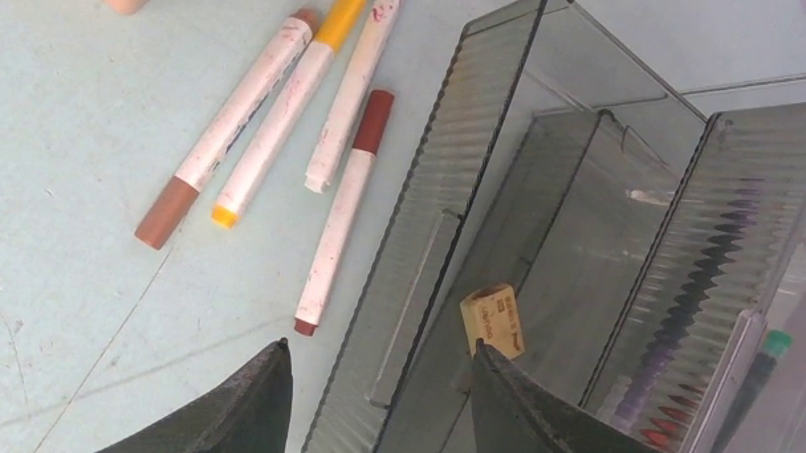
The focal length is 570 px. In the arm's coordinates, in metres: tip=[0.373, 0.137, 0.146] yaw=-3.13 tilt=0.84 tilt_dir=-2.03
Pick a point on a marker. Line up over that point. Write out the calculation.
Marker: at (289, 41)
Going straight down, the gripper lands at: (250, 280)
Error right in the image ≈ 0.017 m
Error up in the image ≈ 0.105 m
Image right, in the arm's axes = (cos(yaw), sin(yaw)) = (cos(-3.13), sin(-3.13)) = (-1.000, -0.012)
Image up, in the arm's axes = (-sin(yaw), cos(yaw)) = (0.012, -1.000)
Move = error right × image right + error up × image up = 0.017 × (-1.000, -0.012) + 0.105 × (0.012, -1.000) = (-0.016, -0.105) m
Target = tip + move = (0.373, 0.137) + (-0.016, -0.105) = (0.357, 0.032) m
Distance to move = √((-0.016)² + (-0.105)²) = 0.106 m
Lined up to begin with (within 0.02 m)? 0.106 ≥ 0.02, so no
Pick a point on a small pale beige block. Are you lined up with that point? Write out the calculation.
Small pale beige block: at (488, 307)
Going straight down, the gripper lands at: (250, 280)
Error right in the image ≈ 0.085 m
Error up in the image ≈ -0.008 m
Image right, in the arm's axes = (cos(yaw), sin(yaw)) = (cos(-3.13), sin(-3.13)) = (-1.000, -0.012)
Image up, in the arm's axes = (-sin(yaw), cos(yaw)) = (0.012, -1.000)
Move = error right × image right + error up × image up = 0.085 × (-1.000, -0.012) + (-0.008) × (0.012, -1.000) = (-0.085, 0.007) m
Target = tip + move = (0.373, 0.137) + (-0.085, 0.007) = (0.288, 0.144) m
Distance to move = √((-0.085)² + 0.007²) = 0.085 m
Lined up (within 0.02 m)? 0.085 ≥ 0.02, so no
